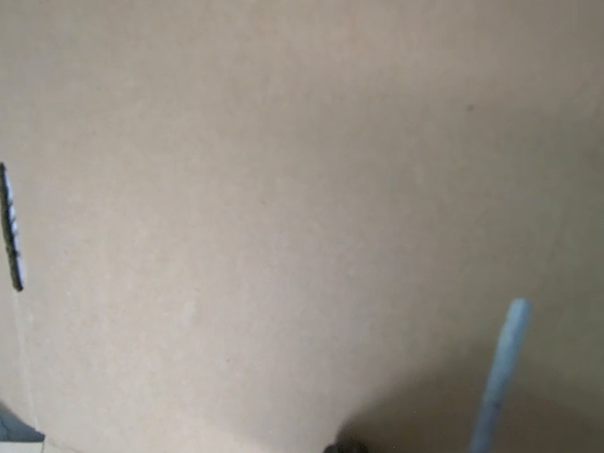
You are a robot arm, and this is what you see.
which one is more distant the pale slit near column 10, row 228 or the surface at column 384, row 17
the pale slit near column 10, row 228

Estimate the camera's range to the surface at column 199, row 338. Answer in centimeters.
approx. 11.1 centimeters

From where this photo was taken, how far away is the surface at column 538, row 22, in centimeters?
approx. 6.3 centimeters

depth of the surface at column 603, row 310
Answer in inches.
approx. 2.6 inches

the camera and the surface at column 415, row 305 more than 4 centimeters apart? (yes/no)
yes

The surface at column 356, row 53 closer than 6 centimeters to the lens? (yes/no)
no

